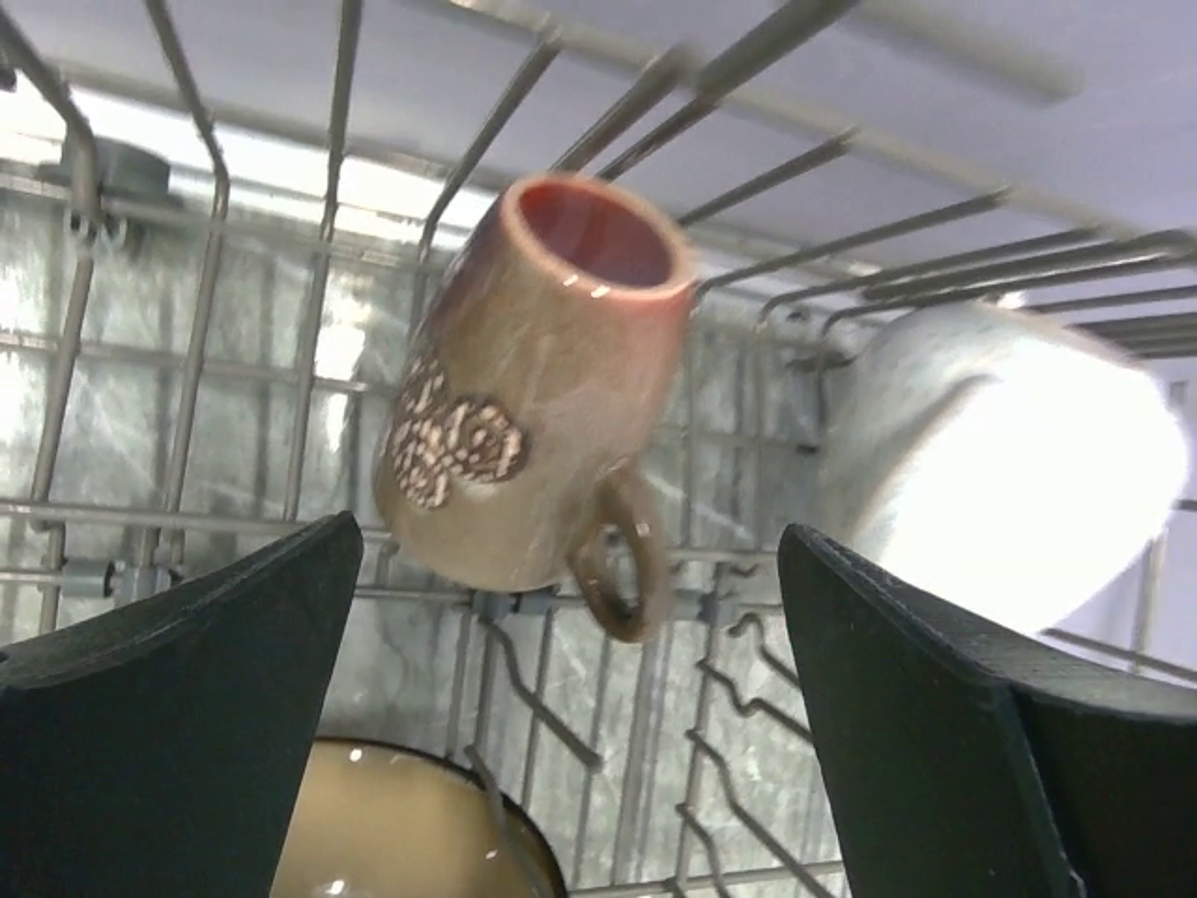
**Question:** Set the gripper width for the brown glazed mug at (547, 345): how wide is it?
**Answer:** About 62 mm.

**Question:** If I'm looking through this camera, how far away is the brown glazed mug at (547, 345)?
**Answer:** The camera is 145 mm from the brown glazed mug at (547, 345).

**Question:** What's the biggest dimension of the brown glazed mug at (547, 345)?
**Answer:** Roughly 96 mm.

